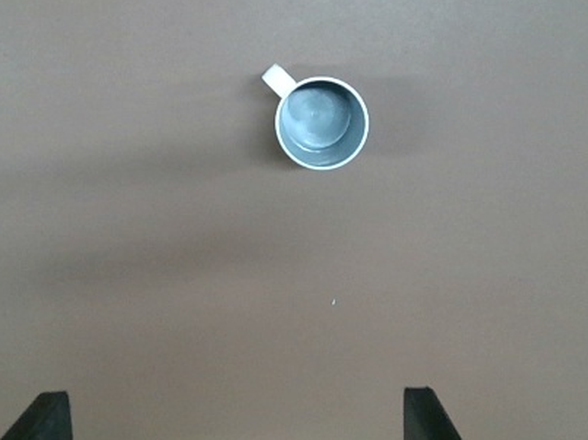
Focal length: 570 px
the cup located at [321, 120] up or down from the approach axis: Up.
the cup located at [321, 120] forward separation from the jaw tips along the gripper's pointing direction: 0.436 meters.
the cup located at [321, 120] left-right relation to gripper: Right.
